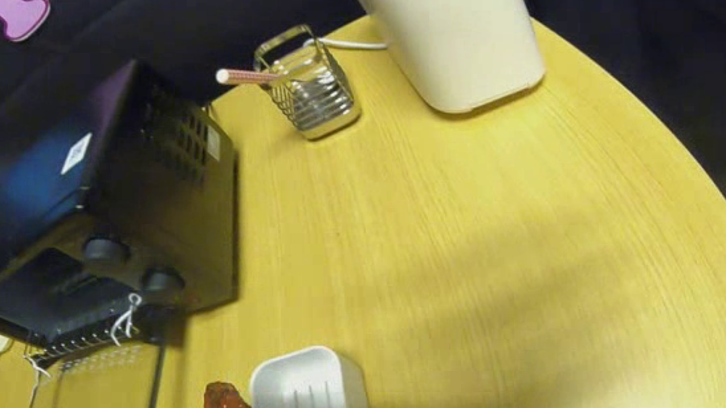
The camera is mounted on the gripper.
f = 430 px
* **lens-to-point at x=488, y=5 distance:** 295 mm
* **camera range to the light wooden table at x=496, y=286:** 306 mm
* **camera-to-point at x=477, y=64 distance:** 344 mm
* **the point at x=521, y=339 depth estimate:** 274 mm
